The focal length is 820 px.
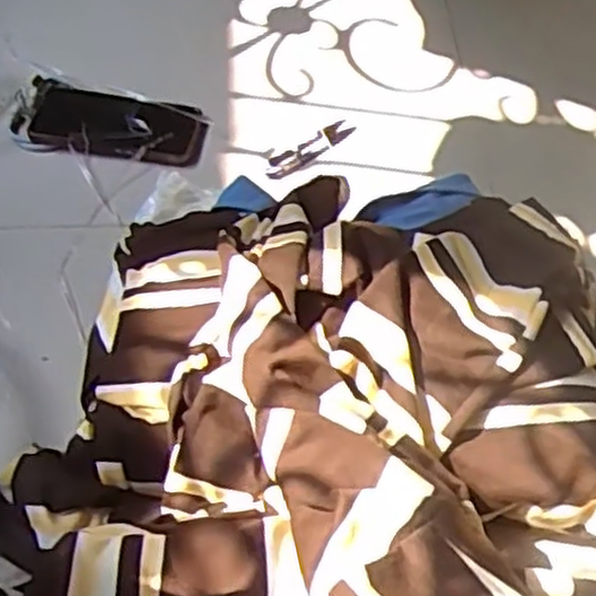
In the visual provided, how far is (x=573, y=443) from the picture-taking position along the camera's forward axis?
1.871ft

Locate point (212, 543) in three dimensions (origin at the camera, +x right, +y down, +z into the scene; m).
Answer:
(-0.051, 0.147, 0.494)

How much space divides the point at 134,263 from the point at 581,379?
35.5cm

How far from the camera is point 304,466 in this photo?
0.49m

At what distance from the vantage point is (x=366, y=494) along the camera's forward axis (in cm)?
46.6

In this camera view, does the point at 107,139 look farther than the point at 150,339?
Yes

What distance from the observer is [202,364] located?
1.846 feet

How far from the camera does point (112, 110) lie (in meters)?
0.85

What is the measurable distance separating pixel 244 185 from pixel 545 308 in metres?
0.28

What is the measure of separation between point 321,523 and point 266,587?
0.173 ft

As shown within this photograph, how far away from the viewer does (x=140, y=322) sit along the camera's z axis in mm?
606

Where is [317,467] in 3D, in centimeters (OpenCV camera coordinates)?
(1.2, 10.1, 49.1)

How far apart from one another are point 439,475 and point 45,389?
35.5 cm

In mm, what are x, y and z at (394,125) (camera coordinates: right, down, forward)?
(104, -185, 878)

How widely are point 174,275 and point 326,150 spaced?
278mm

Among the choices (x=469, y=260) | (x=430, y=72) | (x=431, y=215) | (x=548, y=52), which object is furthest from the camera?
(x=548, y=52)

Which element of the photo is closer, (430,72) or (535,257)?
(535,257)

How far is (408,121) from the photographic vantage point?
88.6cm

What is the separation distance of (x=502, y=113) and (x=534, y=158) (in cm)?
7.3

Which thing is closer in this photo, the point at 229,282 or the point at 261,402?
the point at 261,402

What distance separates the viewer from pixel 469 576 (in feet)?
1.49

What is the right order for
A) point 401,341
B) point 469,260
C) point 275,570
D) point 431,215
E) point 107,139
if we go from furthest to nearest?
point 107,139
point 431,215
point 469,260
point 401,341
point 275,570

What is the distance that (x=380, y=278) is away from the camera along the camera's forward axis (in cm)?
58.9
